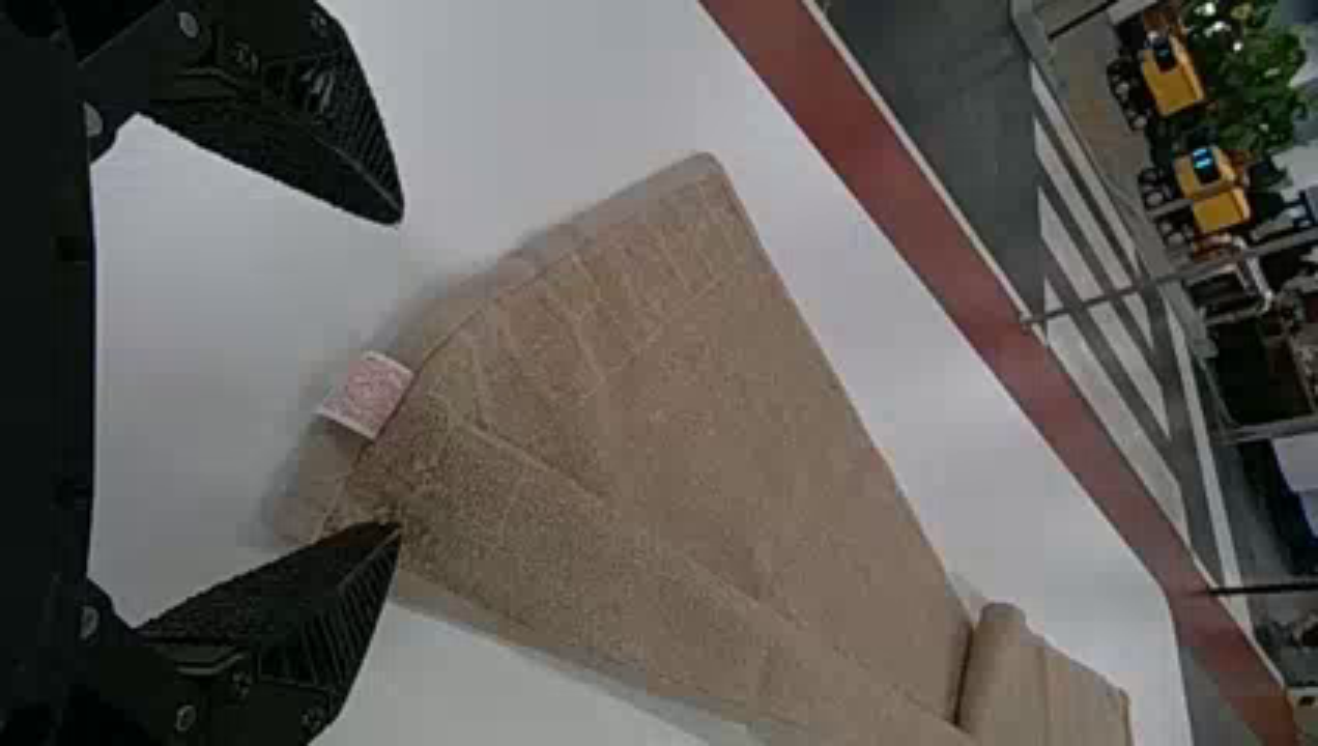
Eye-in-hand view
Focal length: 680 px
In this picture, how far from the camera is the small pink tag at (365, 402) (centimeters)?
23.8 cm

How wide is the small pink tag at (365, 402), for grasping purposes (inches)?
0.8 in

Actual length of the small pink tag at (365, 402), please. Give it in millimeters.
29 mm

